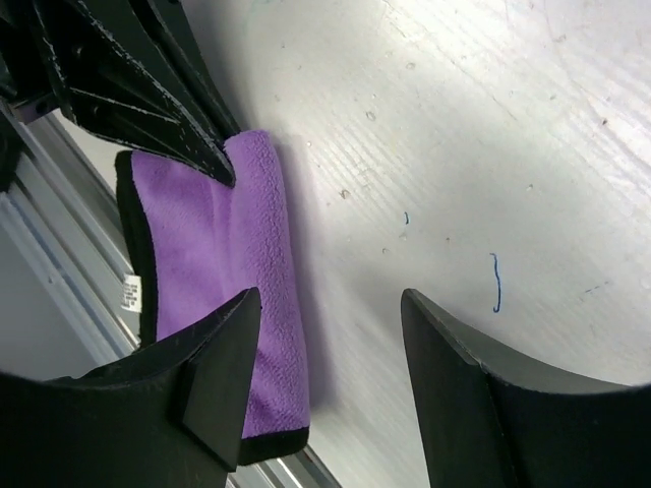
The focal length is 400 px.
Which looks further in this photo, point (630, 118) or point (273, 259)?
point (273, 259)

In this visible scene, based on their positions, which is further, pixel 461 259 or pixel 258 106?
pixel 258 106

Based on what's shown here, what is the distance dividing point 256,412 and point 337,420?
4.9 cm

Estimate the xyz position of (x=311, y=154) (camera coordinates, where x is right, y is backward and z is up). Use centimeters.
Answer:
(-1.0, -18.8, 4.5)

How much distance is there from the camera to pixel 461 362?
8.1cm

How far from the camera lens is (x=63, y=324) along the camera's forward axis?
12.33 inches

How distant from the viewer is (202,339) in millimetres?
94

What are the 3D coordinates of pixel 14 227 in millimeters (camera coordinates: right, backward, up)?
(-261, -323, 19)

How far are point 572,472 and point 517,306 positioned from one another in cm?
11.4

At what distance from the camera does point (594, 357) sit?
0.477ft

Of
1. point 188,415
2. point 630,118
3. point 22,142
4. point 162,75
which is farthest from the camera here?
point 22,142

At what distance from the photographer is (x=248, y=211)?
180 mm

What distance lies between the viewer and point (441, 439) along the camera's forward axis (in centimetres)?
9.5

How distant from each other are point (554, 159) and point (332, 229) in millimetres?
95

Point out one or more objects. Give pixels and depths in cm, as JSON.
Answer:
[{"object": "purple towel", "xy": [219, 269], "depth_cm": 20.3}]

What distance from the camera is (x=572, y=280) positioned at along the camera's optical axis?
145 mm

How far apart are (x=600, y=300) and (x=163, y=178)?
0.207 m

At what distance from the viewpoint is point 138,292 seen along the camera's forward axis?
0.237 metres
